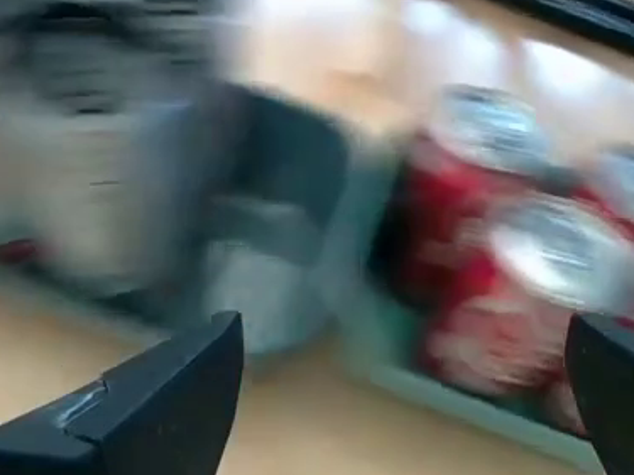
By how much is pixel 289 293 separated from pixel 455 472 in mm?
132

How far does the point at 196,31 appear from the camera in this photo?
0.677 ft

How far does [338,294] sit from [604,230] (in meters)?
0.115

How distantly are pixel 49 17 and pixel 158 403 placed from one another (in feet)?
0.544

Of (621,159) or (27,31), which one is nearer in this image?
(27,31)

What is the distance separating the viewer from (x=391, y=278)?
12.10 inches

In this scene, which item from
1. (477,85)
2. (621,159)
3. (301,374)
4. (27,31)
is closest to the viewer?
(27,31)

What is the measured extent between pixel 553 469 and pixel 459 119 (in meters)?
0.196

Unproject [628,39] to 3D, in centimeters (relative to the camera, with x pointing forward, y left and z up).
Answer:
(54.4, -31.7, 20.1)

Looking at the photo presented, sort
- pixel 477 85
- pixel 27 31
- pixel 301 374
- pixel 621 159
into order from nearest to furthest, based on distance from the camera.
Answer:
1. pixel 27 31
2. pixel 621 159
3. pixel 301 374
4. pixel 477 85

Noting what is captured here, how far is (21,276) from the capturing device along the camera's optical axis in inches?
10.37

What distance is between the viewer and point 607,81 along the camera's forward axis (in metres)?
0.515

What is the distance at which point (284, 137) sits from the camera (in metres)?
0.311

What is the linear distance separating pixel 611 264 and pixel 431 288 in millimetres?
90

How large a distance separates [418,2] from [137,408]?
1.758 feet

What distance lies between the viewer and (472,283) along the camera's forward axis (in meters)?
0.237

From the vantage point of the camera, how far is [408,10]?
1.691ft

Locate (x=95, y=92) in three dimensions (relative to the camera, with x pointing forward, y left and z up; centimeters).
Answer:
(17.6, 7.0, 4.6)

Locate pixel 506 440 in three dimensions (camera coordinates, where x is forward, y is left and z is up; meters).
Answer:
(0.295, -0.105, -0.112)

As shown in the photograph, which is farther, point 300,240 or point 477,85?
point 477,85

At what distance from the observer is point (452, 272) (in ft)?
0.839

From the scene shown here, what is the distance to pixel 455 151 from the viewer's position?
9.47 inches

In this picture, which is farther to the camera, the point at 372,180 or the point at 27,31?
the point at 372,180
